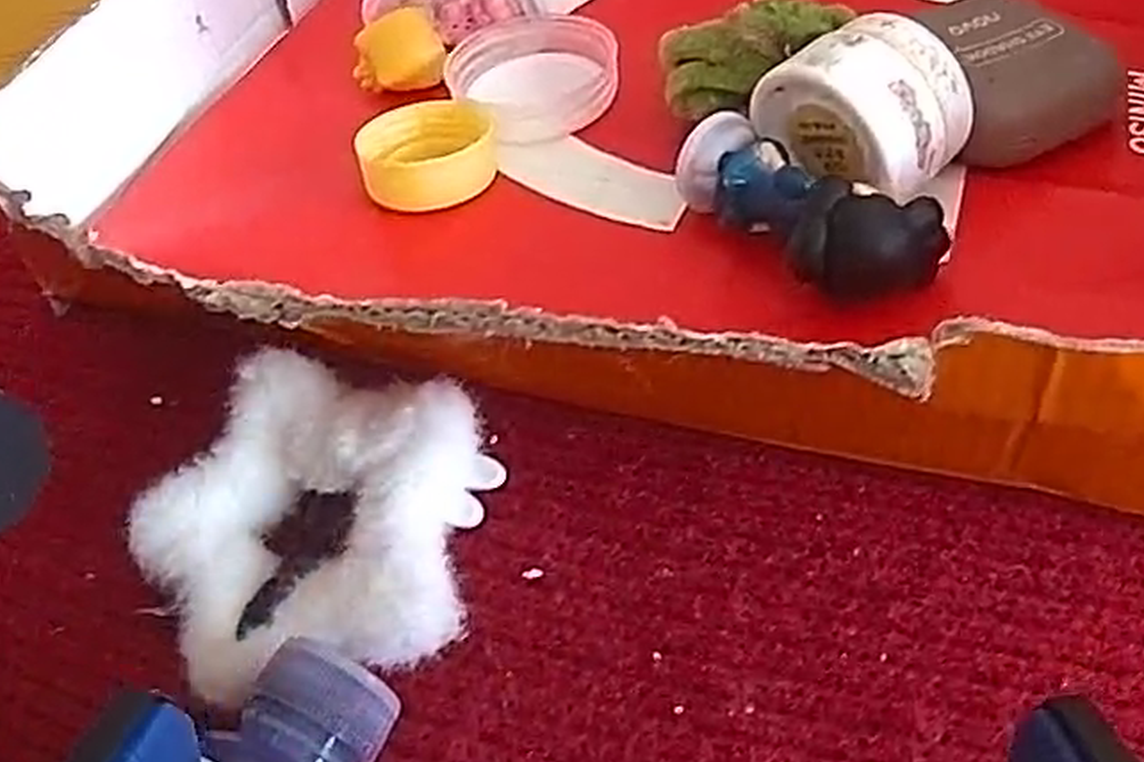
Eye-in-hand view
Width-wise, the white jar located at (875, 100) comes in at 3.4 cm.
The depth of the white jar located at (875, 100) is 18.9 cm.
